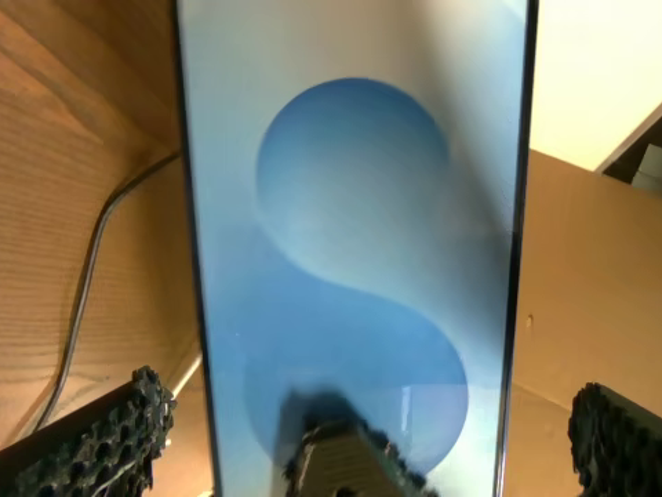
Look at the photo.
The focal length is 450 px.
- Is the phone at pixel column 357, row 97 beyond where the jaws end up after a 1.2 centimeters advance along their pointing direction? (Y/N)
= Y
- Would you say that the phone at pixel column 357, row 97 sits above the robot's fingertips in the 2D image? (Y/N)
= Y
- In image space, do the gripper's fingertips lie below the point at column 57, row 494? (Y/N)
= N
